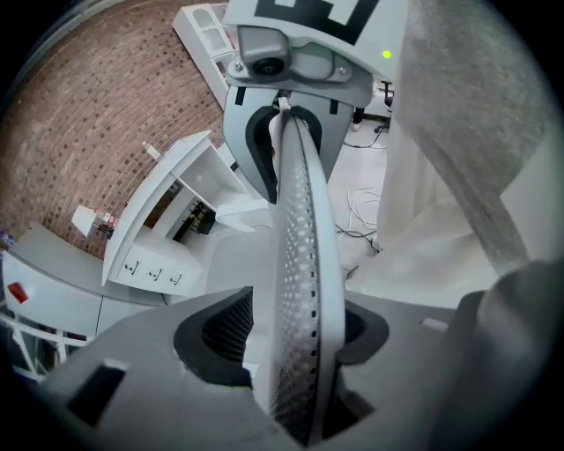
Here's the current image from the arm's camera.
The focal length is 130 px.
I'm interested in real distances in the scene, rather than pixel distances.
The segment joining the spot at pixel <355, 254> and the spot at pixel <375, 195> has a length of 51.4 cm.
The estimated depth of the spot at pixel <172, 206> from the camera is 103.2 cm.
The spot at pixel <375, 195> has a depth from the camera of 92.3 cm.
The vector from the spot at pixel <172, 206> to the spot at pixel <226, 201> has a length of 53.4 cm.
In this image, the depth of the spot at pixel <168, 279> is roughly 82.7 cm.
